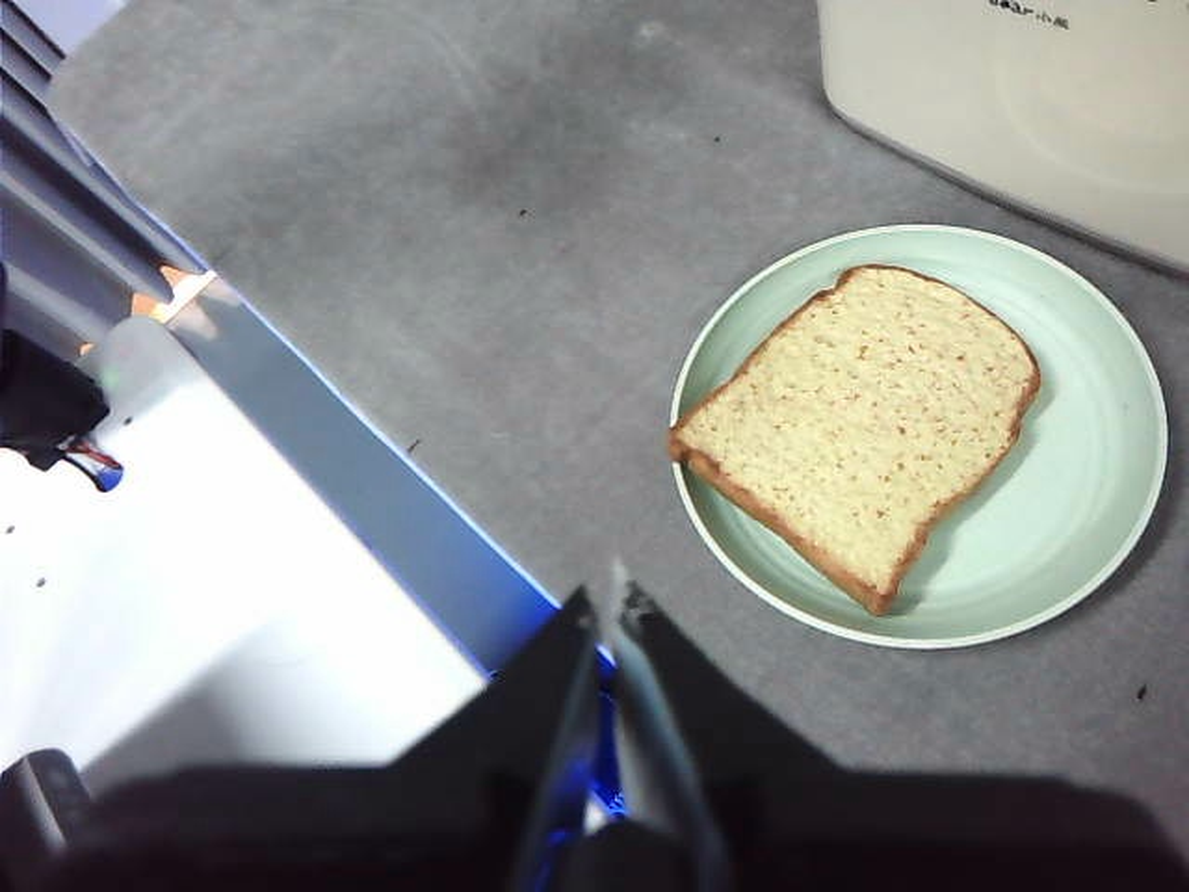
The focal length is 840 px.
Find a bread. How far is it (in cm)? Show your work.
Pixel: (885, 398)
Edges: (769, 336), (970, 493)
Size in the image = sqrt((970 - 769)^2 + (493 - 336)^2) = 255 px
Actual size: about 10.9 cm
Depth = focal length * actual size / size in the image = 840 * 10.9 / 255 = 35.9 cm
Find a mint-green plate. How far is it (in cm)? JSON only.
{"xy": [1050, 524], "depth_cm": 34.3}
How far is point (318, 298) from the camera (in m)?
0.511
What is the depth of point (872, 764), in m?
0.330
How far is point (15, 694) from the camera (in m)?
0.447
